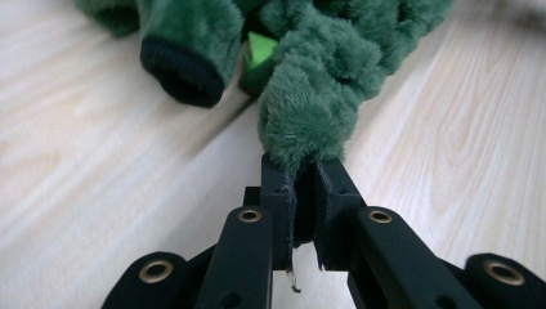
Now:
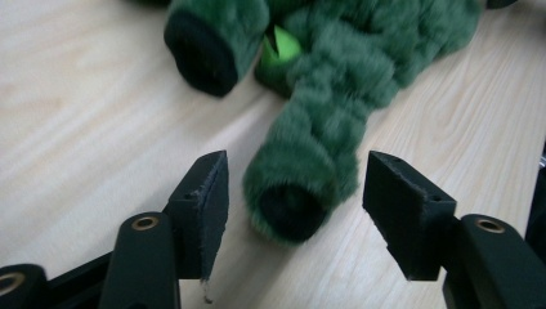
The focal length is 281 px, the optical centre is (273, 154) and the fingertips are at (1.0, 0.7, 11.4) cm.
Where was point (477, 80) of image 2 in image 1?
[486, 97]
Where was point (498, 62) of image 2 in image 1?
[506, 75]
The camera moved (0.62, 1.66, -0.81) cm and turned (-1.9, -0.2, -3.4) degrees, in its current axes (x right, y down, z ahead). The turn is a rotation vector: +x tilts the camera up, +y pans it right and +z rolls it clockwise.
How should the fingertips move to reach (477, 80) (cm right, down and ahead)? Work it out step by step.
Match in image 1: (486, 97)
Lens distortion: small
With the camera's turn undone = (486, 97) rotated by (1.9, 0.2, 3.4) degrees = (492, 100)
Parallax in y = 100 − 80 = 20 px
Pixels from centre = 100 − 154 = -54 px
Depth = (focal length × move down − pixels from centre × move ahead) / parallax = (281 × 1.66 − (-54) × (-0.81)) / 20 = (466.46 − 43.74) / 20 = 422.72 / 20 = 21.1 cm
Right of the camera ≈ 15.5 cm
Down from the camera ≈ -5.7 cm
Offset = (right, down, depth) − fingertips = (15.5, -5.7, 21.1) − (1.0, 0.7, 11.4) = (14.5, -6.4, 9.7) cm
Between the fingers? no
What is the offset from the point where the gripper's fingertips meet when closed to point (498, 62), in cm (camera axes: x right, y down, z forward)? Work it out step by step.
Match in image 1: (506, 75)
Lens distortion: small
With the camera's turn undone = (506, 75) rotated by (1.9, 0.2, 3.4) degrees = (514, 79)
Parallax in y = 79 − 62 = 17 px
Pixels from centre = 79 − 154 = -75 px
Depth = (focal length × move down − pixels from centre × move ahead) / parallax = (281 × 1.66 − (-75) × (-0.81)) / 17 = (466.46 − 60.75) / 17 = 405.71 / 17 = 23.9 cm
Right of the camera ≈ 19.5 cm
Down from the camera ≈ -7.9 cm
Offset = (right, down, depth) − fingertips = (19.5, -7.9, 23.9) − (1.0, 0.7, 11.4) = (18.5, -8.6, 12.5) cm
Between the fingers? no
